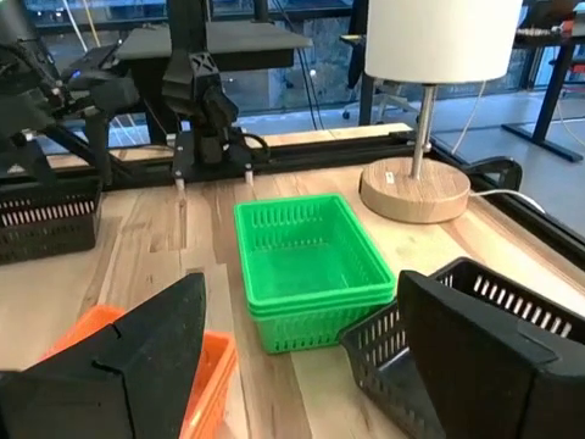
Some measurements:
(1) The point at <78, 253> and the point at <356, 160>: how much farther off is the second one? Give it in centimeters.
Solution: Approx. 21 cm
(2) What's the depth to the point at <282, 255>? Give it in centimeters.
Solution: Approx. 43 cm
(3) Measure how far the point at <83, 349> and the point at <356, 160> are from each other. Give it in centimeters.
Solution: Approx. 62 cm
